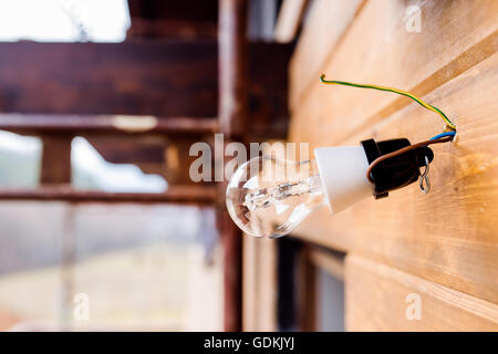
1. What distance separates the spot at pixel [335, 155] from the camera? Measure in cm.
42.4 cm
2. What distance separates the wire loop from the camera? Measure in cm.
44.4 cm
3. What distance separates the green and yellow wire at pixel [395, 91] from the camera? Measure in cm.
43.8 cm
4. What distance separates the brown wire at pixel [402, 152] from the camera? Measure in cm.
40.3 cm
